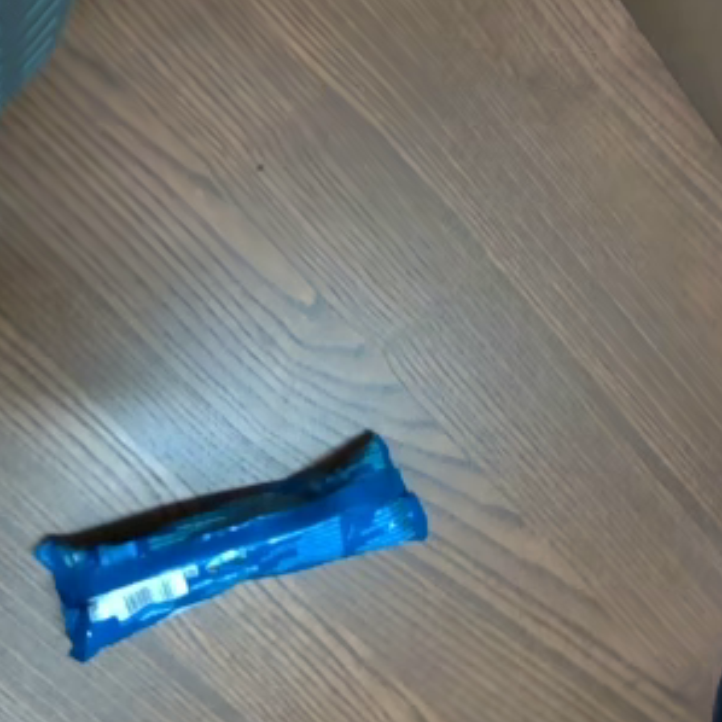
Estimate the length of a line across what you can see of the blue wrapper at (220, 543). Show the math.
Physical size ~ 18.1 cm
Endpoints: (60, 601), (399, 480)
Size in pixels = sqrt((399 - 60)**2 + (601 - 480)**2) = 360 px
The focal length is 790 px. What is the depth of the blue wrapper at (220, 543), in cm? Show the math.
Distance from the camera = focal length * physical size / size in pixels = 790 * 18.1 / 360 = 39.7 cm
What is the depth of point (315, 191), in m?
0.42
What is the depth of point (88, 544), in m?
0.40
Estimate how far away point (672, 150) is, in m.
0.47
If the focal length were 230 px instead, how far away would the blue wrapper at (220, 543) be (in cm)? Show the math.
Distance from the camera = focal length * physical size / size in pixels = 230 * 18.1 / 360 = 11.6 cm
